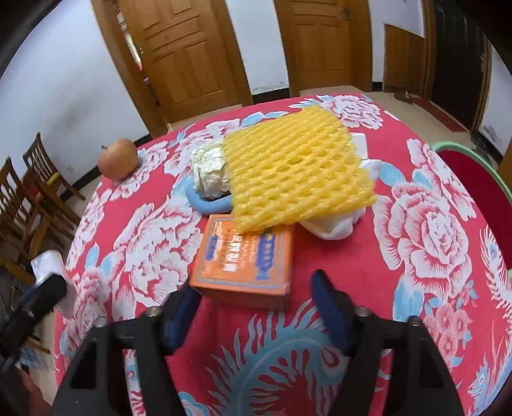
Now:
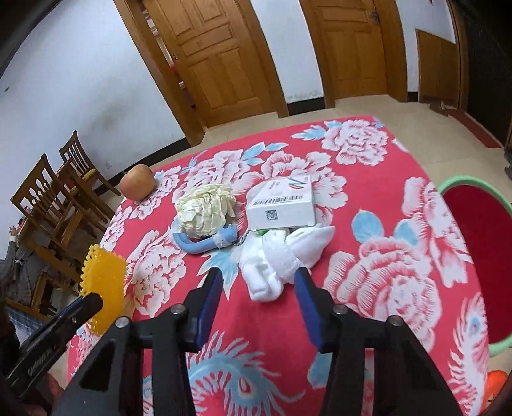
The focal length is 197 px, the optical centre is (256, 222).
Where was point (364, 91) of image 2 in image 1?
[328, 82]
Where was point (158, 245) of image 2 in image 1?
[157, 218]
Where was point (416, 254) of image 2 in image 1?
[435, 195]
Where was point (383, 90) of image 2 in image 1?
[348, 81]
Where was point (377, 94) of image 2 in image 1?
[342, 85]
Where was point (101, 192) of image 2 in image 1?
[66, 197]
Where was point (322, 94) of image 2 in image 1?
[287, 86]
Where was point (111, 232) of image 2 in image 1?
[88, 220]
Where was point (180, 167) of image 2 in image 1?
[166, 142]
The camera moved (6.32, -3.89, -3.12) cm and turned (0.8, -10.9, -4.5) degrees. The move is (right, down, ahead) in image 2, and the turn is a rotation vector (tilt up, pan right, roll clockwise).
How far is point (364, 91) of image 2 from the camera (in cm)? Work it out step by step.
Match in image 1: (328, 82)
Lens distortion: too large to triangulate
Depth ≈ 149.3 cm
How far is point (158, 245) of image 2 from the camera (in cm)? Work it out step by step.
Match in image 1: (157, 218)
Lens distortion: too large to triangulate
Depth ≈ 23.7 cm
